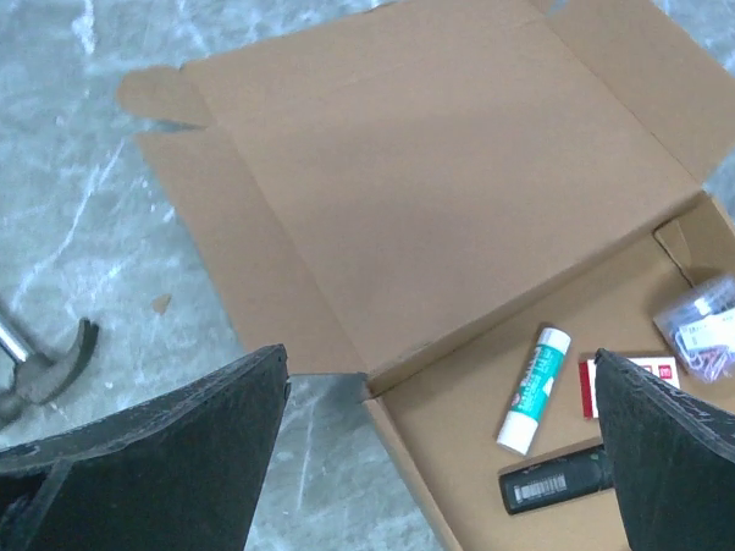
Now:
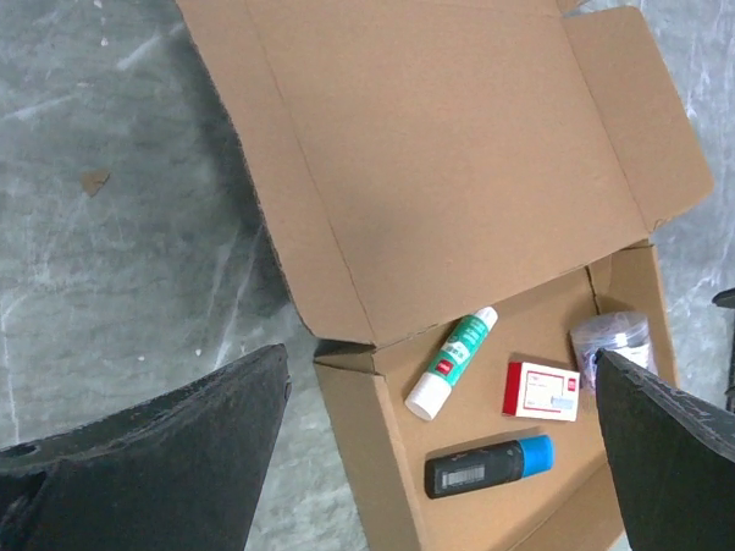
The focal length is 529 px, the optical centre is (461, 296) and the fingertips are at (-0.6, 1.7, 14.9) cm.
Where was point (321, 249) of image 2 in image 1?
[293, 296]
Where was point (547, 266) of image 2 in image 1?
[565, 256]
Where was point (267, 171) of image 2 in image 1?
[221, 248]
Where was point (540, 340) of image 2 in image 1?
[616, 334]
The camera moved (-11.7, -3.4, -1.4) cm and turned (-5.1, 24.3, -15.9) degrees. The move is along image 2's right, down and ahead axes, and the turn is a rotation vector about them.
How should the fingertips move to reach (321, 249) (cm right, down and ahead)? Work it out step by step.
Same point in image 1: (293, 296)
Lens distortion: small
Corrected for the turn = (293, 296) rotated by (5.1, -24.3, 15.9) degrees = (3, 145)
Shift in x = 3 − 321 = -318 px
Pixels from centre = 3 − 461 = -458 px
Depth = (focal length × move right − pixels from centre × move ahead) ÷ shift = (529 × (-11.7) − (-458) × (-1.4)) ÷ (-318) = (-6189.3 − 641.2) ÷ (-318) = -6830.5 ÷ (-318) = 21.5 cm
Right of the camera = (x − centre x) × depth ÷ focal length = (321 − 461) × 21.5 ÷ 529 = -5.7 cm
Down from the camera = (y − centre y) × depth ÷ focal length = (249 − 296) × 21.5 ÷ 529 = -1.9 cm
Offset = (right, down, depth) − fingertips = (-5.7, -1.9, 21.5) − (-0.6, 1.7, 14.9) = (-5.1, -3.6, 6.6) cm
Between the fingers? no
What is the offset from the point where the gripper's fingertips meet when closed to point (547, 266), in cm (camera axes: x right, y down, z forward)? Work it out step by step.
Same point in image 1: (565, 256)
Lens distortion: small
Corrected for the turn = (565, 256) rotated by (5.1, -24.3, 15.9) degrees = (354, 207)
Shift in x = 354 − 547 = -193 px
Pixels from centre = 354 − 461 = -107 px
Depth = (focal length × move right − pixels from centre × move ahead) ÷ shift = (529 × (-11.7) − (-107) × (-1.4)) ÷ (-193) = (-6189.3 − 149.8) ÷ (-193) = -6339.1 ÷ (-193) = 32.8 cm
Right of the camera = (x − centre x) × depth ÷ focal length = (547 − 461) × 32.8 ÷ 529 = 5.3 cm
Down from the camera = (y − centre y) × depth ÷ focal length = (266 − 296) × 32.8 ÷ 529 = -1.9 cm
Offset = (right, down, depth) − fingertips = (5.3, -1.9, 32.8) − (-0.6, 1.7, 14.9) = (5.9, -3.6, 17.9) cm
Between the fingers? no
